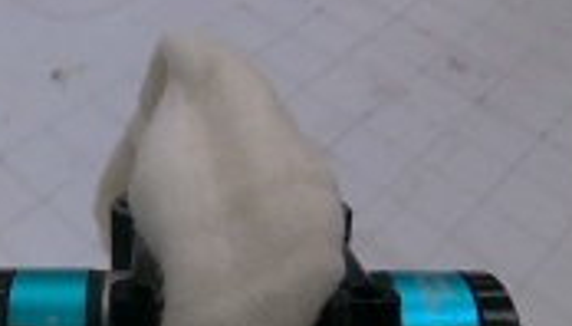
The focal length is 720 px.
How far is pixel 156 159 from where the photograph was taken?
3.91 inches

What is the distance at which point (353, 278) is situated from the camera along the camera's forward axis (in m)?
0.09

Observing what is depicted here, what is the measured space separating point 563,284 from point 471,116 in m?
0.07

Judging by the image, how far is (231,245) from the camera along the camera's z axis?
90 millimetres

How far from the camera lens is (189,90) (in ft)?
0.36

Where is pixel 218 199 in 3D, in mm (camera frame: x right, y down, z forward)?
(-9, 5, 94)

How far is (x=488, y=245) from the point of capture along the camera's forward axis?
0.739 ft

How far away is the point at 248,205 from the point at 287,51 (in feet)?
0.61

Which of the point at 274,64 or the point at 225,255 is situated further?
the point at 274,64

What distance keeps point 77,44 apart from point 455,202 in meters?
0.14

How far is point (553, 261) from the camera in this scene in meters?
0.22

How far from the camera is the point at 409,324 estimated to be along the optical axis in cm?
8.6

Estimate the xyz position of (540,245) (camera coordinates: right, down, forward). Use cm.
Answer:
(7.4, 2.5, 22.8)

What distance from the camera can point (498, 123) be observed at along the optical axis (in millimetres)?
263

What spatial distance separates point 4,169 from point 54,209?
2.4 centimetres

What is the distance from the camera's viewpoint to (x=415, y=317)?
0.09 meters

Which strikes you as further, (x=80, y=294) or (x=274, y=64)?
(x=274, y=64)

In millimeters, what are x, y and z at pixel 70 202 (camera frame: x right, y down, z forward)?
(-66, 12, 212)

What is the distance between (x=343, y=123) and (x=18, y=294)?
0.18 meters

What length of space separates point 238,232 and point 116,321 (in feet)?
0.06
